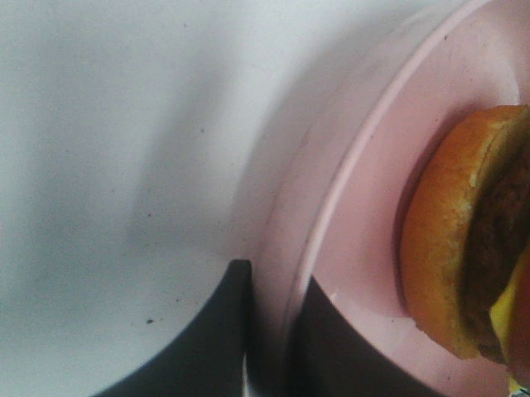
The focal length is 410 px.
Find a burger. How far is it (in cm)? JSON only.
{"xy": [464, 247], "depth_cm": 13.3}
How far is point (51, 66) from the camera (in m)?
0.097
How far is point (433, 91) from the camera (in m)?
0.137
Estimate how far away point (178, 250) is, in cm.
12.5
